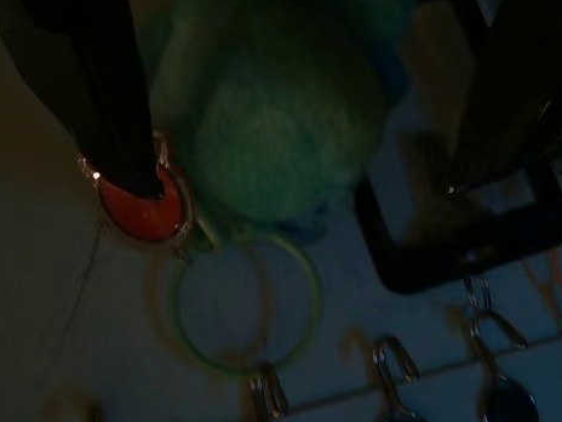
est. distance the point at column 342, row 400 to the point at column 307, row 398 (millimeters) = 11
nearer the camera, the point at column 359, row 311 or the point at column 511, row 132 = point at column 511, row 132
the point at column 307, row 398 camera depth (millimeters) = 141
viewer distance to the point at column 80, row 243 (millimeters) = 138
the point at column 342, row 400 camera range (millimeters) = 143
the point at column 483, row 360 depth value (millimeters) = 157
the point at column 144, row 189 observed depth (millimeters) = 95
